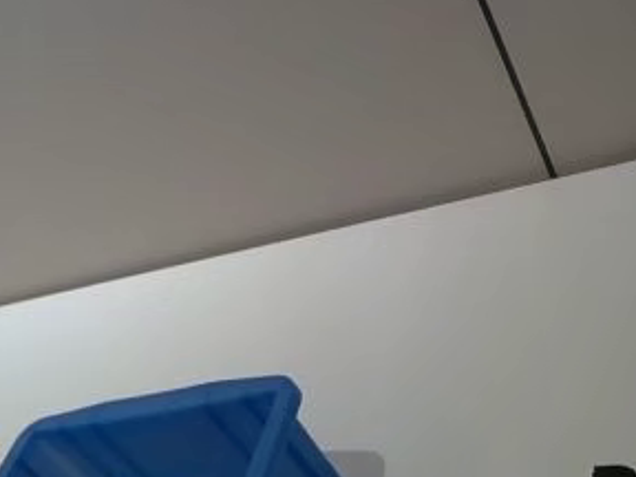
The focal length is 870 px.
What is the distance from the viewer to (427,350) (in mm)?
484

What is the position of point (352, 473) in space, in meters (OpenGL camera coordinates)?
(0.018, -0.121, -0.440)

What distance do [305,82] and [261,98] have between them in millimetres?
36

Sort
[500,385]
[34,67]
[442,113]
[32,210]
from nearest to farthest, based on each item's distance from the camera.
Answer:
[500,385]
[442,113]
[34,67]
[32,210]

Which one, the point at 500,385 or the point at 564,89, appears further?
the point at 564,89

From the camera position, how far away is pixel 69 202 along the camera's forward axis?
71.6cm

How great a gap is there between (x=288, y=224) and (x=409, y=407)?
23.9 centimetres

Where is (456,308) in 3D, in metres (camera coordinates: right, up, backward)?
(0.081, -0.041, -0.500)

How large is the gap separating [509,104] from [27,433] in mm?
345

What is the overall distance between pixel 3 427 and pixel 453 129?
384 mm

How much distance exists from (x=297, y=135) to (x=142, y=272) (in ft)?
0.675

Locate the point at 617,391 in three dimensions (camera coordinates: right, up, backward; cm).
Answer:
(14.2, -7.3, -40.0)

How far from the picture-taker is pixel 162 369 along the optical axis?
0.598 metres

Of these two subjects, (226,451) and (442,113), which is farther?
(442,113)

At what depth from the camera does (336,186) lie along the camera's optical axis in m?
0.629

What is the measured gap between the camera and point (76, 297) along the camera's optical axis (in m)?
0.744

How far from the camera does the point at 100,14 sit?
23.74 inches

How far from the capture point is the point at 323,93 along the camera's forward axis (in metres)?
0.586

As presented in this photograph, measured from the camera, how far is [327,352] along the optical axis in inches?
20.73

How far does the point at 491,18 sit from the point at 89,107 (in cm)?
30.3

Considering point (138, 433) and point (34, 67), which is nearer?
point (138, 433)

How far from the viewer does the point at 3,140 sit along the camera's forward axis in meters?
0.698

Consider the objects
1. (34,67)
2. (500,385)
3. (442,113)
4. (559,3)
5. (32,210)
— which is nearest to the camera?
(500,385)
